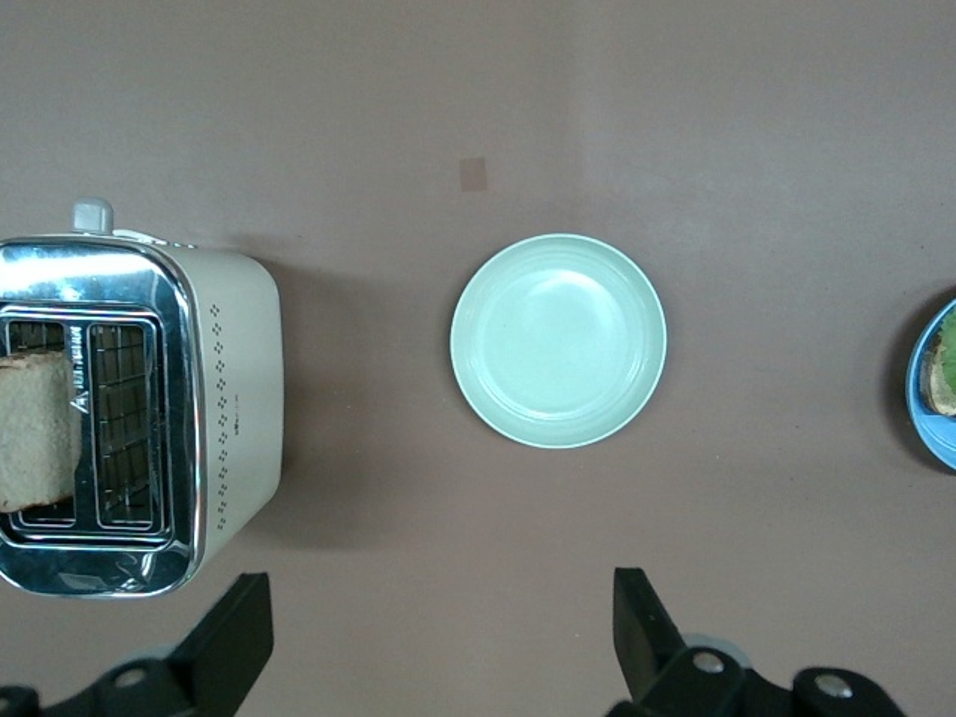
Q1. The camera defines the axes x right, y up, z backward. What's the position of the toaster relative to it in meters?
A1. (-0.203, 0.024, -0.372)

